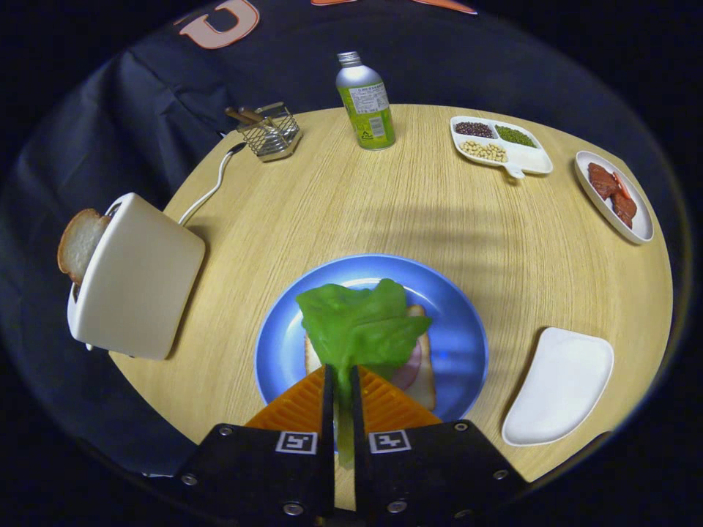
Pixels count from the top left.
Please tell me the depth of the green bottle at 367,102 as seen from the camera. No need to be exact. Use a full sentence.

In camera coordinates, the green bottle at 367,102 has a depth of 0.25 m.

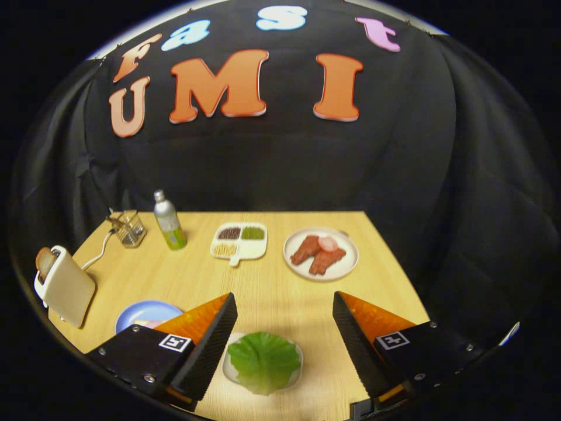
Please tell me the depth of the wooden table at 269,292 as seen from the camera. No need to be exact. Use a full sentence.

In camera coordinates, the wooden table at 269,292 has a depth of 0.39 m.

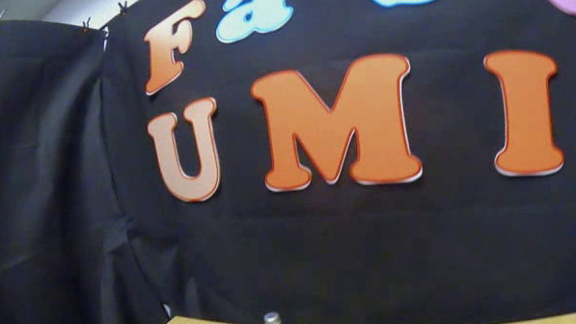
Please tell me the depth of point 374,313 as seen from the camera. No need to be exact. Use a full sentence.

In camera coordinates, point 374,313 has a depth of 0.67 m.

